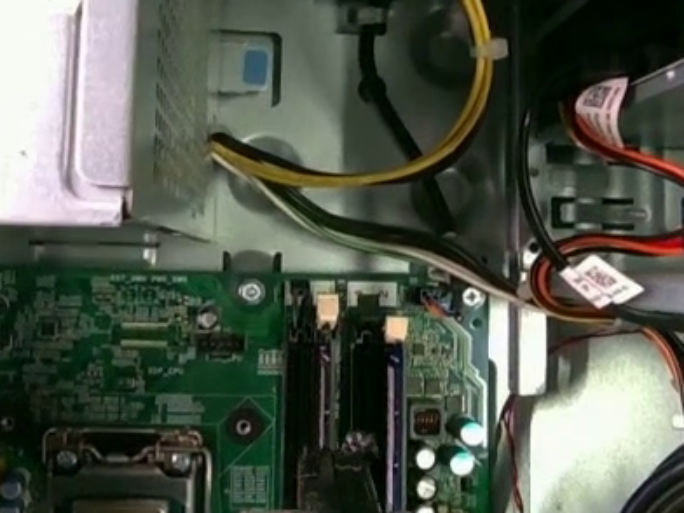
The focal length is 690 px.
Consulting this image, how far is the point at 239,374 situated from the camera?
0.23 m

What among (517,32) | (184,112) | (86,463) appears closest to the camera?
(184,112)

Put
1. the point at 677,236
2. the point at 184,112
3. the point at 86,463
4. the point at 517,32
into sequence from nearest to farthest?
the point at 184,112
the point at 677,236
the point at 86,463
the point at 517,32

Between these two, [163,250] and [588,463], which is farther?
[588,463]

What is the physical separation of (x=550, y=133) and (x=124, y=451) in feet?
0.57

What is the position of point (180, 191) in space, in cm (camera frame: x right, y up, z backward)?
(-3.3, 1.3, -13.8)

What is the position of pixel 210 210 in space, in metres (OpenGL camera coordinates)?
(-0.041, 0.015, -0.214)

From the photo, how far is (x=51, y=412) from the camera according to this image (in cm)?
21.9

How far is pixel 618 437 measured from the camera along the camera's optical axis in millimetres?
256

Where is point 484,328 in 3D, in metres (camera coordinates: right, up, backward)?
(0.047, -0.024, -0.237)

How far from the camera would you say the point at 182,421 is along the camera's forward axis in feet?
0.74

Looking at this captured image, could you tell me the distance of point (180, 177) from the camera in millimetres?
138

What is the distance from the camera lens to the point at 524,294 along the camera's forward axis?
222 mm

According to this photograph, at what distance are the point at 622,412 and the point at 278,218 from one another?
0.14m

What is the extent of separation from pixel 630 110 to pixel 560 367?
0.10 metres

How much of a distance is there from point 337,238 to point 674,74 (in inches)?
4.19

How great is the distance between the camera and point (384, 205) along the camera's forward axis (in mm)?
242

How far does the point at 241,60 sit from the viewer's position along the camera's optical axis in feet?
0.77

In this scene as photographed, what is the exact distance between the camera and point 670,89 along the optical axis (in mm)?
166

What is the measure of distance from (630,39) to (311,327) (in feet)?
0.41

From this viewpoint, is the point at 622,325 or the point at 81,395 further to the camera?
the point at 622,325

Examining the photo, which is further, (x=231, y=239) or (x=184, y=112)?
(x=231, y=239)

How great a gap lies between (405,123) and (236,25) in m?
0.07
